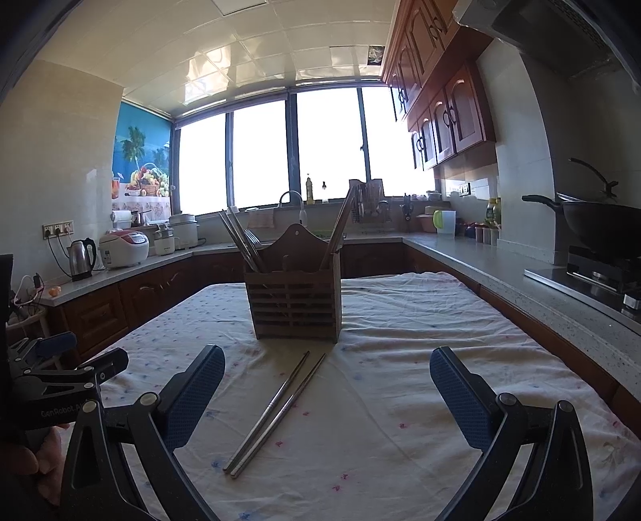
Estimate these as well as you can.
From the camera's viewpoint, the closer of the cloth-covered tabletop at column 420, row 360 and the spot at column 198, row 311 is the cloth-covered tabletop at column 420, row 360.
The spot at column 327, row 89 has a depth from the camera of 74.0 in.
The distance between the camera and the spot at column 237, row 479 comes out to 5.5 in.
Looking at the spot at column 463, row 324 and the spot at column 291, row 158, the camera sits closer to the spot at column 463, row 324.
